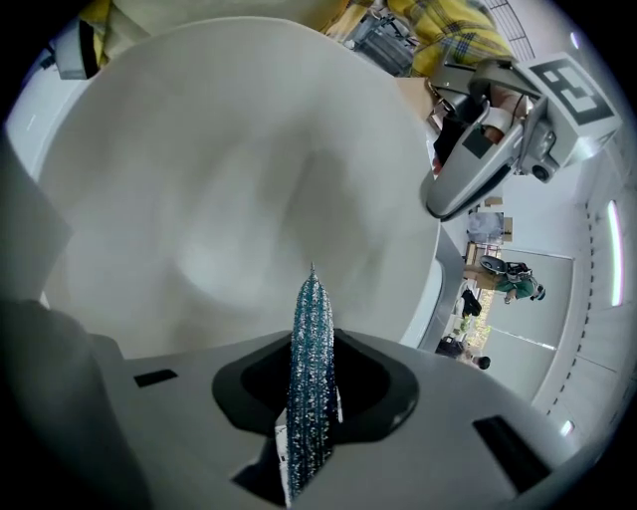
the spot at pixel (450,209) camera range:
10.1 centimeters
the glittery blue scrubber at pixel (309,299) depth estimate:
9.1 centimeters
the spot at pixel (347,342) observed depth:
8.0 centimeters
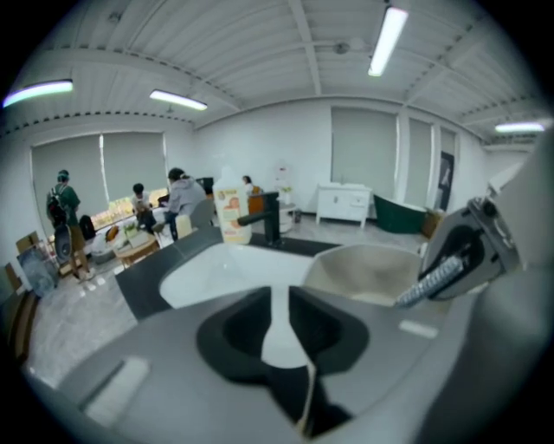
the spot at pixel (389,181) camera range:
228.9 centimeters
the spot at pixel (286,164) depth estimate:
279.8 centimeters
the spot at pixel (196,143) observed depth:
324.0 centimeters
